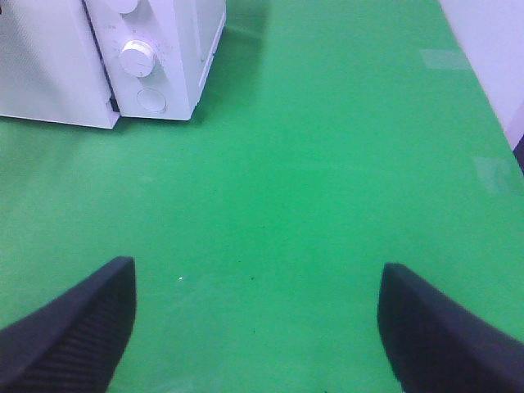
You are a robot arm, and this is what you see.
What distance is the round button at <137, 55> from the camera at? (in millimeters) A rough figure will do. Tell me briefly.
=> 442 mm.
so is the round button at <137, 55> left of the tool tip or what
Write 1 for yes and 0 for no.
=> 1
